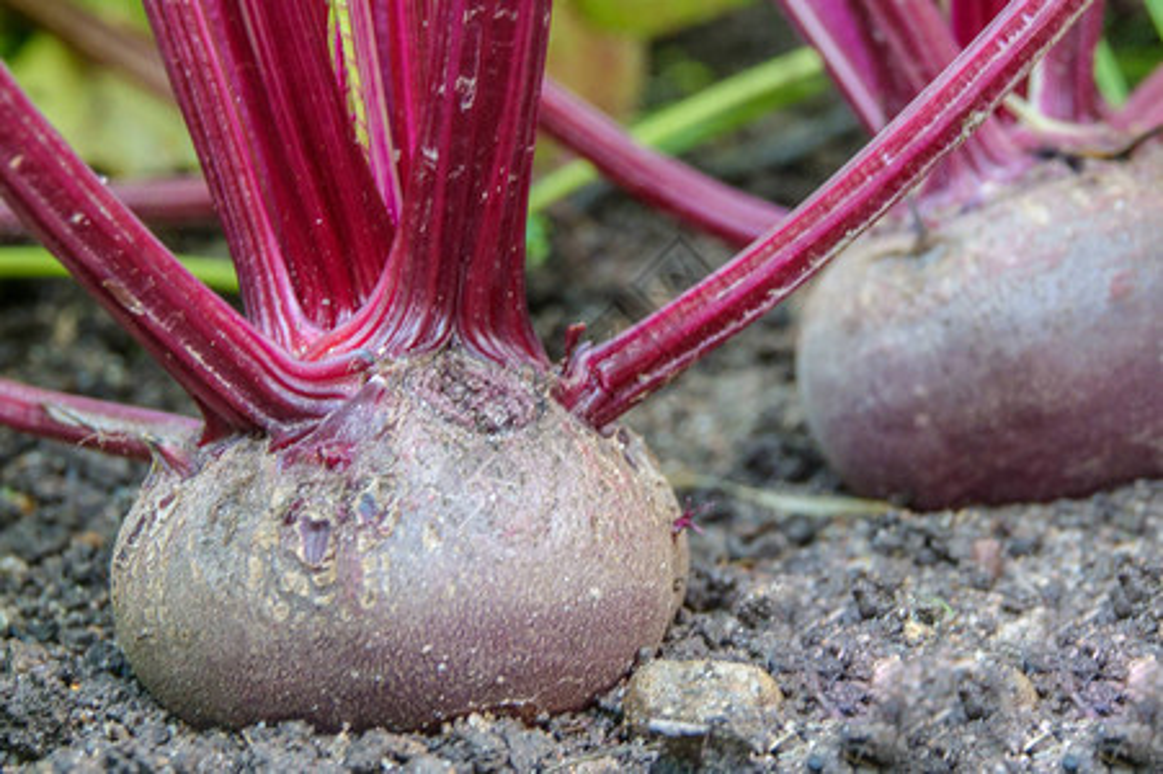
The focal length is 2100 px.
Please estimate how far the point at (168, 514) lies from the pebble at (697, 695).
A: 1.9cm B: 8.1cm C: 5.0cm D: 3.1cm
B
whether the beetroot at (403, 561) is farther from the viewer than the point at (981, 558)
A: Yes B: No
B
What is the depth value of the pebble at (697, 695)?
A: 17.6cm B: 29.6cm
B
Let me know the depth of the point at (302, 215).
A: 31.3cm B: 9.1cm C: 16.9cm D: 58.0cm
A
Please estimate how far the beetroot at (403, 561) lies from the point at (302, 215).
A: 12.4cm B: 5.7cm
B
depth from camera for the point at (168, 514)
A: 30.6cm B: 133.9cm C: 64.0cm
A
How far off is the point at (197, 357) from whoever took this picture?
A: 19.7cm B: 29.3cm
B
Measure the straight-line distance from the point at (981, 558) to the point at (197, 357).
A: 13.6cm B: 7.4cm C: 25.1cm
A
